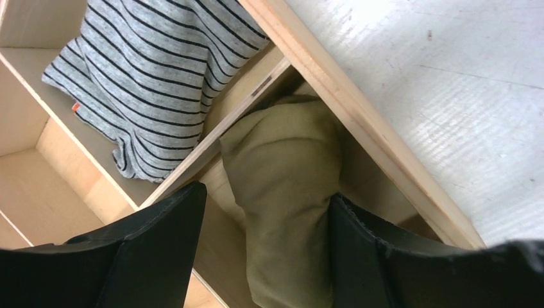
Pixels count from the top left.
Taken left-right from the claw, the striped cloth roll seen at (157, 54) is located 0.040 m to the left.
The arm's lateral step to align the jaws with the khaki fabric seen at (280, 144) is 0.009 m to the right.
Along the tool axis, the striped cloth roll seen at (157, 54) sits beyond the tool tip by 0.019 m.
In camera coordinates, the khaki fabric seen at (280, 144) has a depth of 0.112 m.
